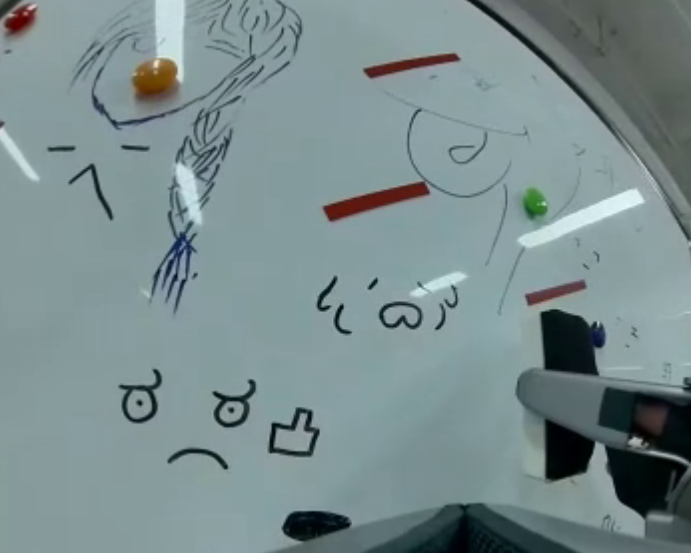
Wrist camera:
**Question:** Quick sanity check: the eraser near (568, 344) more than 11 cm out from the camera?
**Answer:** Yes

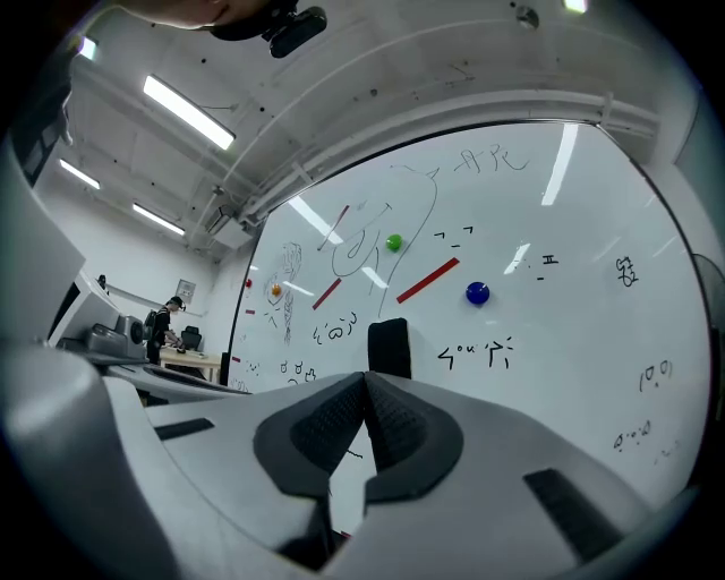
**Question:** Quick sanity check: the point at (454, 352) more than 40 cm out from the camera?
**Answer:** No

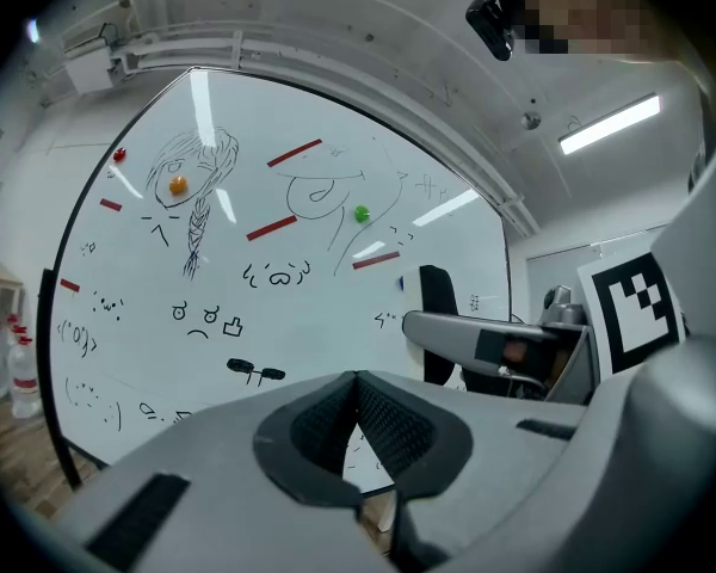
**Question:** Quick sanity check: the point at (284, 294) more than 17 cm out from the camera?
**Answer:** Yes

